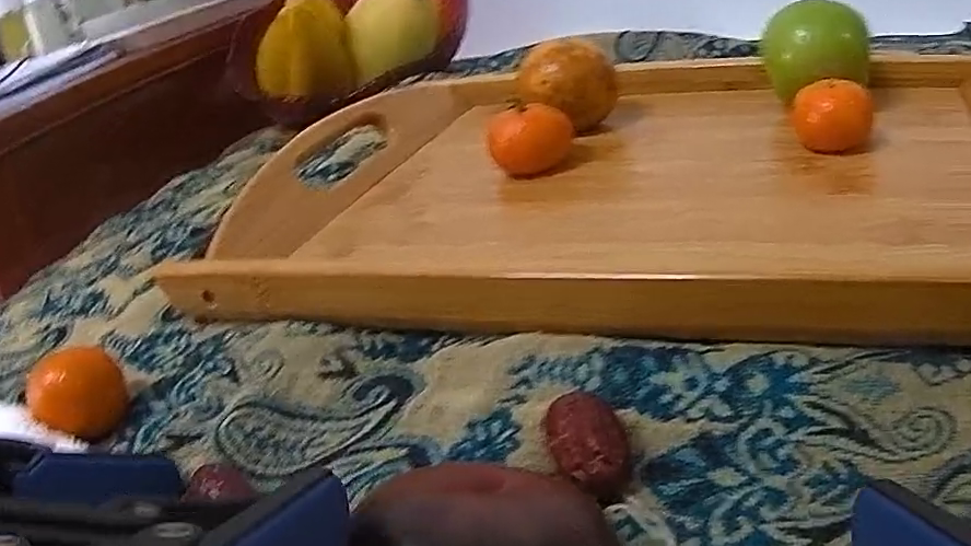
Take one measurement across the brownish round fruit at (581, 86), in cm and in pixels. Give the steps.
True size ≈ 5.3 cm
Edges: (527, 54), (613, 105)
Size in pixels = sqrt((613 - 527)^2 + (105 - 54)^2) = 100 px
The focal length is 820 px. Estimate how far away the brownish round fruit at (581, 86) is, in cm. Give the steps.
Distance from the camera = focal length * true size / size in pixels = 820 * 5.3 / 100 = 43.5 cm
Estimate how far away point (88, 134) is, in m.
0.55
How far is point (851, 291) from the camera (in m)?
0.23
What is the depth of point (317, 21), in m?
0.57
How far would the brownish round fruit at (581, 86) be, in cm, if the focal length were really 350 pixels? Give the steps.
Distance from the camera = focal length * true size / size in pixels = 350 * 5.3 / 100 = 18.6 cm
